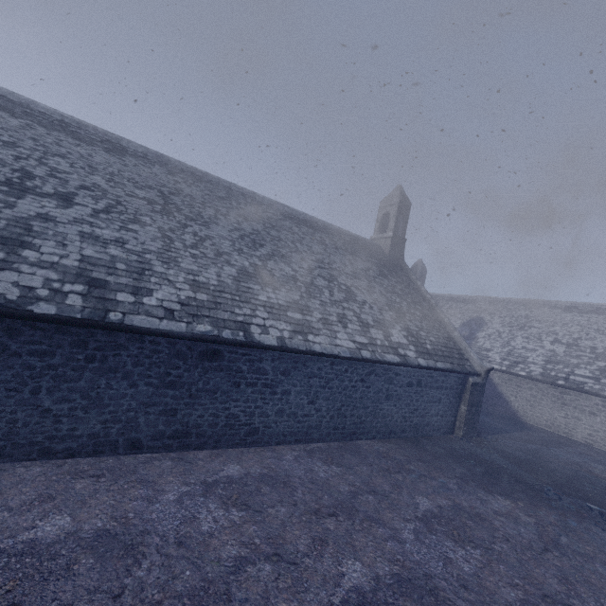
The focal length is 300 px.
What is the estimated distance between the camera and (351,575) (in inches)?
189

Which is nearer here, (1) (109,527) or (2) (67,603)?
(2) (67,603)

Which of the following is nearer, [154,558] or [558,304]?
[154,558]

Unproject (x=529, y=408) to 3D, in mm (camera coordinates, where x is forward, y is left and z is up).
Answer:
(19375, -14501, -6751)

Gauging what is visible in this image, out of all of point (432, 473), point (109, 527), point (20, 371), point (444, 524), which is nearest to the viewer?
point (109, 527)

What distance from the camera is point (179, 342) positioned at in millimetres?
7184

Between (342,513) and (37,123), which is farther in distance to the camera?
(37,123)

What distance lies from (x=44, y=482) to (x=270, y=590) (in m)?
4.40

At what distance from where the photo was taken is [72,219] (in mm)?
7633

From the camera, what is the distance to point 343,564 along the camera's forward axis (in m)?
4.97

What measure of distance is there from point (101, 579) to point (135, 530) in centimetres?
88

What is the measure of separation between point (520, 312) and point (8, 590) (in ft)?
101

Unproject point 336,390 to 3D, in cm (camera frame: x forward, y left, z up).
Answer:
(979, -109, -283)

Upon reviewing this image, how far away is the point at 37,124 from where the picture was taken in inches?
388

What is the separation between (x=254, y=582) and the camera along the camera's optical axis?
14.2 ft

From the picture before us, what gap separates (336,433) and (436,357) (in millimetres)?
5726

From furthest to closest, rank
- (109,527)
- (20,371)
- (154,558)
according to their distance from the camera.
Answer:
1. (20,371)
2. (109,527)
3. (154,558)

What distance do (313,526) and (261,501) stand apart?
45.1 inches

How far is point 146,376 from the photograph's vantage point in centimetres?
686

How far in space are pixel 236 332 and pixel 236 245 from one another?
154 inches

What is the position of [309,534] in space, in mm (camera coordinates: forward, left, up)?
(5496, -112, -4199)

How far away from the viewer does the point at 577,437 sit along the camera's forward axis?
1727 centimetres

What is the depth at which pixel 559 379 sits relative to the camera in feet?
60.8
